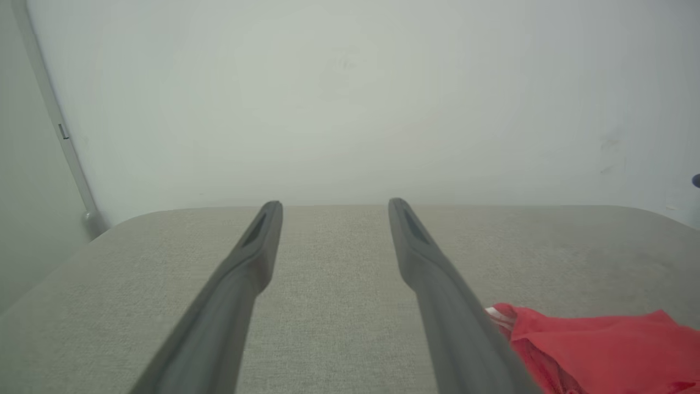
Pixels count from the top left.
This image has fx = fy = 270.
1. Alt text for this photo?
A two-fingered gripper faces a mostly bare surface against a pale wall, with some crumpled cloth to one side.
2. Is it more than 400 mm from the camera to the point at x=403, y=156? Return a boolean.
True
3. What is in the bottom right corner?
It is a crumpled piece of red fabric, possibly a garment.
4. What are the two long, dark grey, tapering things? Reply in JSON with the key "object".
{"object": "gripper fingers"}
